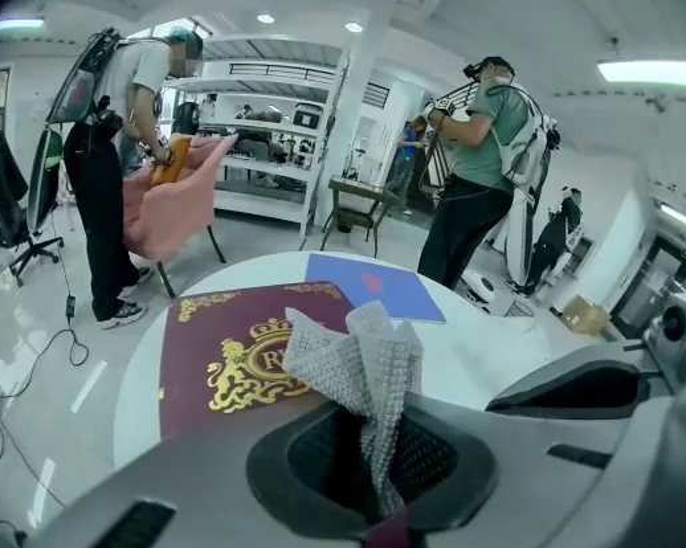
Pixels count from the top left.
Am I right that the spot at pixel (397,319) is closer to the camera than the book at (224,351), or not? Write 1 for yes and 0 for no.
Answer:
0
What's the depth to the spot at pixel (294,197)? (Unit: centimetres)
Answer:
Around 242.0 centimetres.
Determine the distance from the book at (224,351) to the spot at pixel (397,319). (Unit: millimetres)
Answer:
It's about 201 millimetres.
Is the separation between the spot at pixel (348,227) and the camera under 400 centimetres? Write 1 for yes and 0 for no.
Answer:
1
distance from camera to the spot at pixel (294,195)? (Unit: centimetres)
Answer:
Maybe 241.7 centimetres.
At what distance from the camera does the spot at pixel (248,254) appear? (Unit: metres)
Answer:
Approximately 1.550 metres.
